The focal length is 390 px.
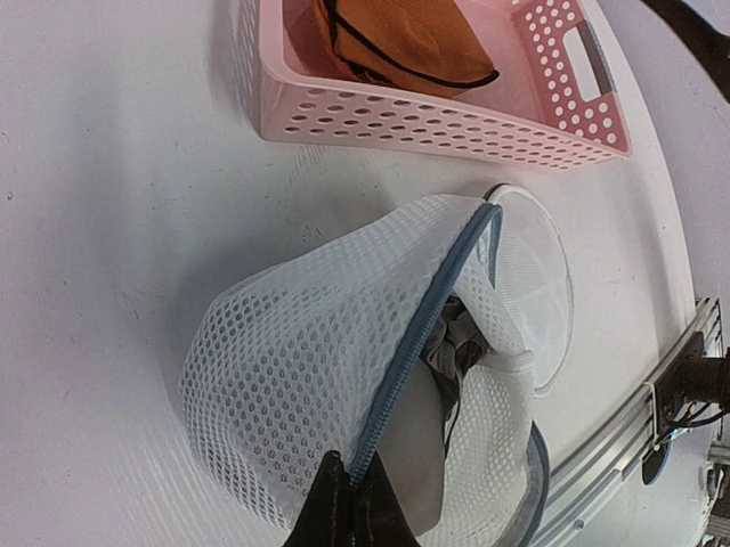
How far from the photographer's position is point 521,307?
0.918 feet

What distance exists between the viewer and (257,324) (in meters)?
0.135

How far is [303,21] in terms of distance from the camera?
0.244m

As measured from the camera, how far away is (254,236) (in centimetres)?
21.9

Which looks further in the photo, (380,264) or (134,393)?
(134,393)

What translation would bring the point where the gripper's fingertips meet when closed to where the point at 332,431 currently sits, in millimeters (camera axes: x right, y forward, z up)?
(-5, 1, 11)

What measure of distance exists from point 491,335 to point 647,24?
0.662 m

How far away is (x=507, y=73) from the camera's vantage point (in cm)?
32.0

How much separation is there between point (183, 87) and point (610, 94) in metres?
0.331

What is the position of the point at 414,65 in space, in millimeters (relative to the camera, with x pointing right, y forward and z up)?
(39, 230, 132)

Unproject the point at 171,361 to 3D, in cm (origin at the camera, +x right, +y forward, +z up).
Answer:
(-10.1, 19.3, -5.2)

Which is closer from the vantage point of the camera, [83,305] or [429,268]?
[429,268]

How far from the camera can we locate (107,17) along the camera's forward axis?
19.1 centimetres

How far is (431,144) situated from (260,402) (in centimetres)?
19.8

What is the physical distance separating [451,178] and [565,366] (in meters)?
0.196

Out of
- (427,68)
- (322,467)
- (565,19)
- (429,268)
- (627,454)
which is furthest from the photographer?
(627,454)

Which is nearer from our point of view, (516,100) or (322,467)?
(322,467)

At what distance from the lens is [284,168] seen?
0.230m

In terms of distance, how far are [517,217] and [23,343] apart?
348mm

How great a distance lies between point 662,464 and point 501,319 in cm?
45.5

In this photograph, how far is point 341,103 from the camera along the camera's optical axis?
179mm

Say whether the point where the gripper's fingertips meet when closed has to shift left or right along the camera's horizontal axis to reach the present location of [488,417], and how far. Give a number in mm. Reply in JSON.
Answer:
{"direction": "right", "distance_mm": 68}

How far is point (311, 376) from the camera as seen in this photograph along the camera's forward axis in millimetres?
109

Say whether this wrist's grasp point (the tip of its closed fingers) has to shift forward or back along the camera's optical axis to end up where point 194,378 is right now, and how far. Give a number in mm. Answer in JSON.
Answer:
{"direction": "forward", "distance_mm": 60}

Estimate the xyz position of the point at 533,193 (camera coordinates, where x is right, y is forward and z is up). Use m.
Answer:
(0.154, 0.311, 0.065)

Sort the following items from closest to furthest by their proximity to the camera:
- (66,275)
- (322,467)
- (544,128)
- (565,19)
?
(322,467), (66,275), (544,128), (565,19)

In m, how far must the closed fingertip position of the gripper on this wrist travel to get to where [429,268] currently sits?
0.057
